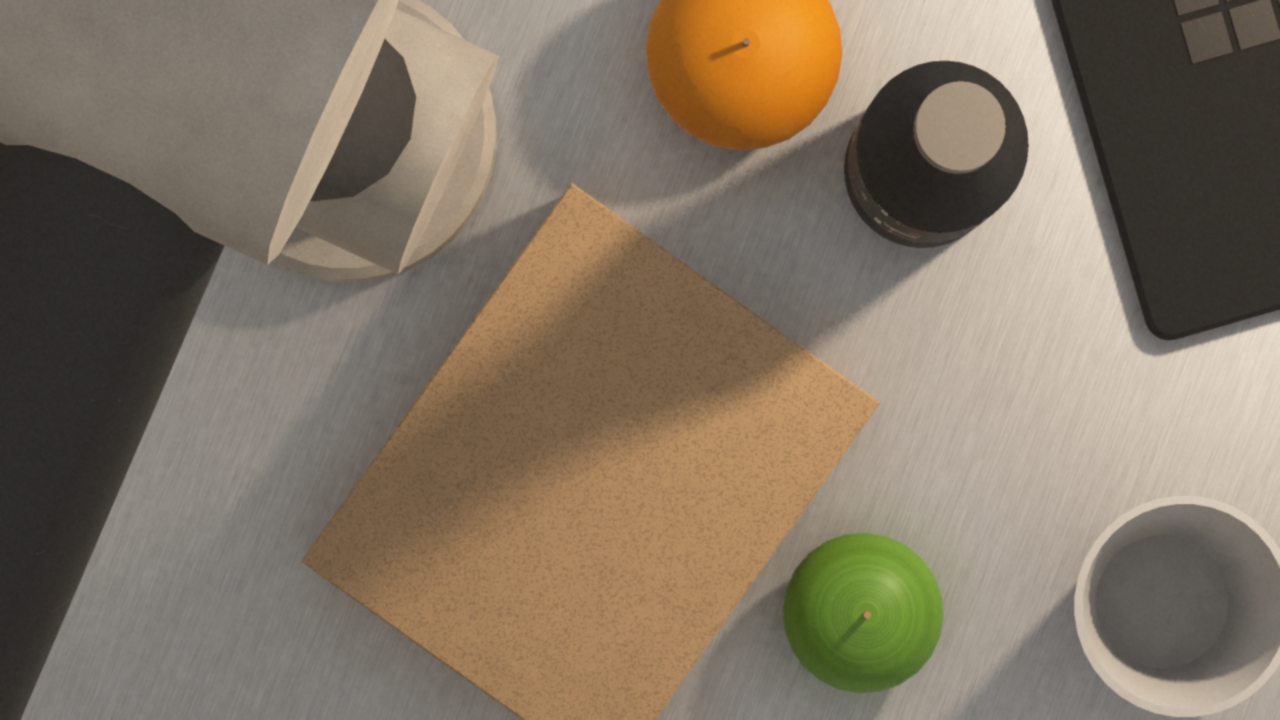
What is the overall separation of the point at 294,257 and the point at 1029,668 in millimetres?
319

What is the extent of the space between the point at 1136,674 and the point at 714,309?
0.687 feet

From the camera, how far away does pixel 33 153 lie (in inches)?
51.85

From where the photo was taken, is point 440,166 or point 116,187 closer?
point 116,187

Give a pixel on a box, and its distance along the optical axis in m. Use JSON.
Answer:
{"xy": [590, 476], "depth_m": 1.926}

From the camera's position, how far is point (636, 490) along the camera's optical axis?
192.5 centimetres

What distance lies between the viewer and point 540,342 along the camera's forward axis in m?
1.927

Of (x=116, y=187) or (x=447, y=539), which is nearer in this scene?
(x=116, y=187)

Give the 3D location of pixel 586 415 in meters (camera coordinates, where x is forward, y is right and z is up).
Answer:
(1.926, -0.020, -0.021)

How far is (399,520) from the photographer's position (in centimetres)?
192.5

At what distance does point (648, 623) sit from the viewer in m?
1.924

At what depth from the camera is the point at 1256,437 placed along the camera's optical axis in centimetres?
198.2

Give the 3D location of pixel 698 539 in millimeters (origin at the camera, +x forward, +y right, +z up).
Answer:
(1925, 22, -66)

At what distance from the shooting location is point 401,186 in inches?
71.56

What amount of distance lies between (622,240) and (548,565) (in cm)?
12.3

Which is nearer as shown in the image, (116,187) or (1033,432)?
(116,187)

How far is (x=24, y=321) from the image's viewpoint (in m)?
1.329

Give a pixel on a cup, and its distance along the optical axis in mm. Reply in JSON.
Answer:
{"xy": [1181, 606], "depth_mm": 1976}

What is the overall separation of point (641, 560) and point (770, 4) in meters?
0.211
